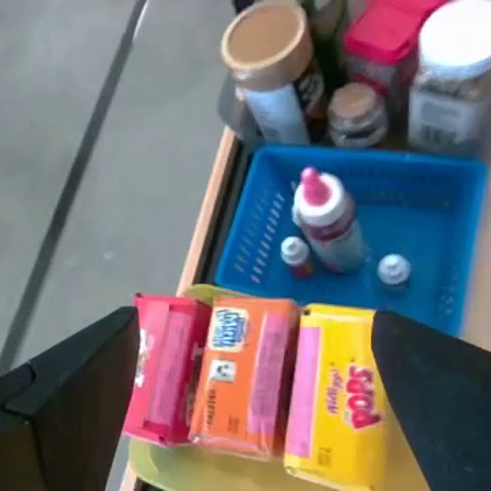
1. Which border of the image, right or left, is nearer to the yellow box located at 338,415?
right
2. Is the horizontal gap from the yellow box located at 338,415 to the left edge bigger than half the image width?
yes
